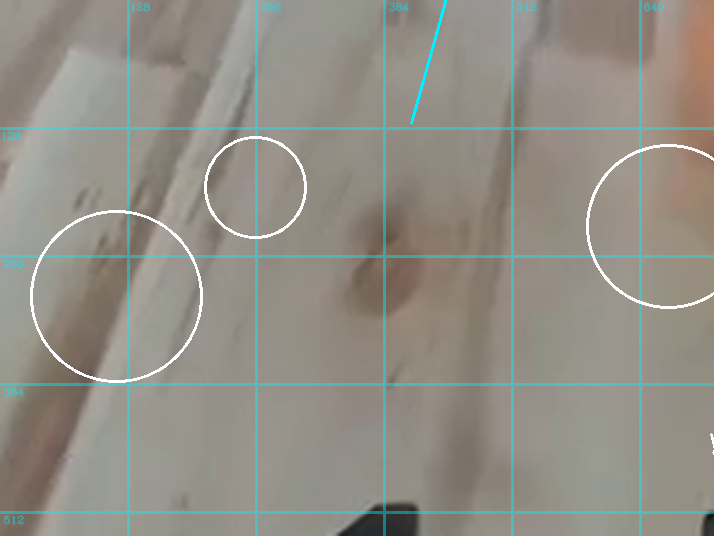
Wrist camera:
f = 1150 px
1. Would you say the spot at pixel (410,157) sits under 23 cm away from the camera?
No.
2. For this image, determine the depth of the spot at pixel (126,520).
Depth: 27.3 cm.
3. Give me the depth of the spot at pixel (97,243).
Roughly 31.9 cm from the viewpoint.
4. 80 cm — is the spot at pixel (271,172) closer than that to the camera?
Yes.
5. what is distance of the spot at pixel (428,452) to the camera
Depth: 28.7 cm.
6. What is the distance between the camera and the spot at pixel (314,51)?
Looks like 36.8 cm.
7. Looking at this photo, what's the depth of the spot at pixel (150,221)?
Estimated at 32.5 cm.
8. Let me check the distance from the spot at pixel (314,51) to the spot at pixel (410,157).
~5.1 cm
